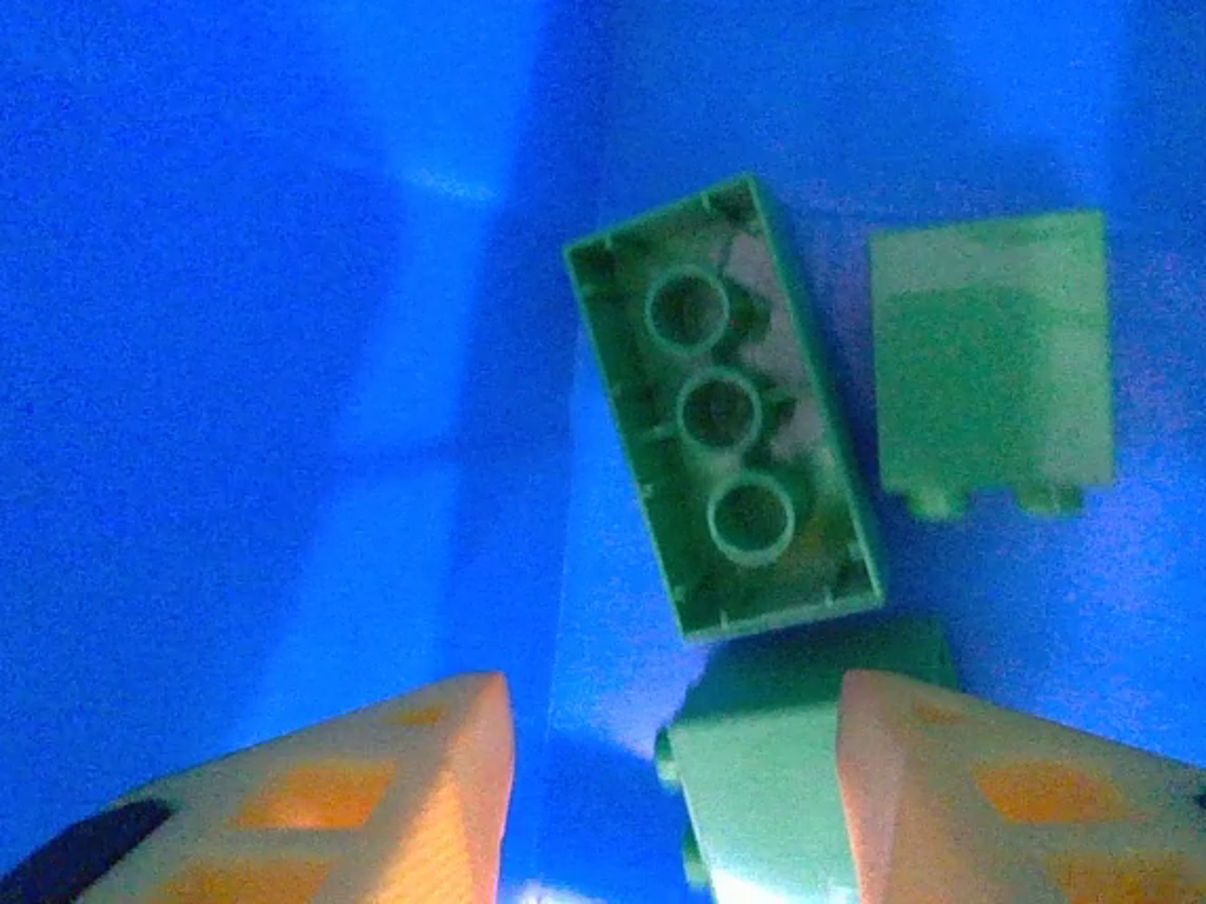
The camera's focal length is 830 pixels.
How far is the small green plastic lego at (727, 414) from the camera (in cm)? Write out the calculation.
Physical size ≈ 6.6 cm
Edges: (664, 209), (792, 622)
Size in the image = √((792 - 664)² + (622 - 209)²) = 432 px
Distance from the camera = focal length × physical size / size in the image = 830 × 6.6 / 432 = 12.7 cm
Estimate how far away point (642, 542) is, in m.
0.151
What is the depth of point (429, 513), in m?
0.116
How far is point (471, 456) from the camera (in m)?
0.124
